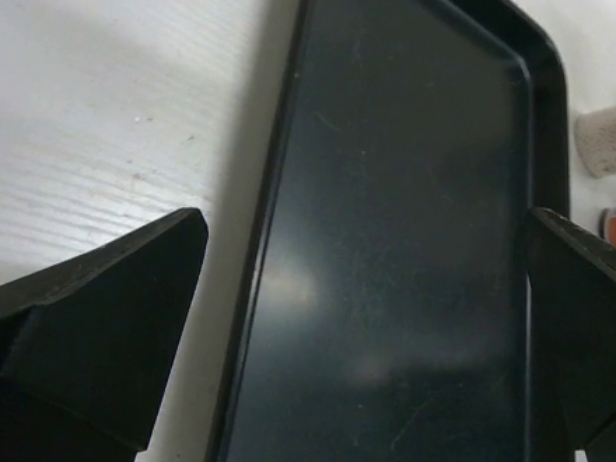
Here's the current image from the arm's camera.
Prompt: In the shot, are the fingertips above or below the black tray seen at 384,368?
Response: above

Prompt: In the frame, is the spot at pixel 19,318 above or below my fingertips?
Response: below

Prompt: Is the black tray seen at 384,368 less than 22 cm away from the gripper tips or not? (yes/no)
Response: yes

